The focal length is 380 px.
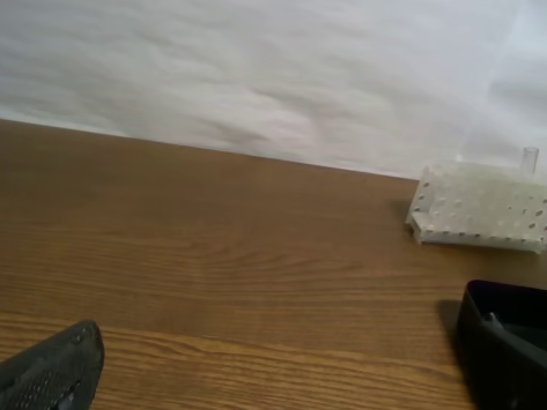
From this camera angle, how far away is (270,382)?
279 millimetres

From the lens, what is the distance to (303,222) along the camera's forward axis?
480mm

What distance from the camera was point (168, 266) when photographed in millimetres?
377

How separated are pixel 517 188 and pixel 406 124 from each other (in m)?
0.210

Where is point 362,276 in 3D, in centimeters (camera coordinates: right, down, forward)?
(9.6, 7.7, 40.1)

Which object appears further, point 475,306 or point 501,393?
point 475,306

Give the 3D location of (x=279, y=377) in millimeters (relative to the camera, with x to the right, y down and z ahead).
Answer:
(5, 131, 284)

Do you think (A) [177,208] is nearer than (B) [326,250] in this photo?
No

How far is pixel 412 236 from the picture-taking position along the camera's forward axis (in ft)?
1.593

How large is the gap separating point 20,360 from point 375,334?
0.306 meters

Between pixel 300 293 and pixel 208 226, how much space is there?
14.3 centimetres

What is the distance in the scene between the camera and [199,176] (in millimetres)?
553

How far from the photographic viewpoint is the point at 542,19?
514 mm

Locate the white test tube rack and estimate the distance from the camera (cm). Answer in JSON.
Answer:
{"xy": [487, 206], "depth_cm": 45.2}

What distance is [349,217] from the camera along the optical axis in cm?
50.4

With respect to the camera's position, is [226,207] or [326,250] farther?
[226,207]

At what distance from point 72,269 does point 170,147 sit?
0.313 m

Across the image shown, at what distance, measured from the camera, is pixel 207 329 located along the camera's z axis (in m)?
0.315
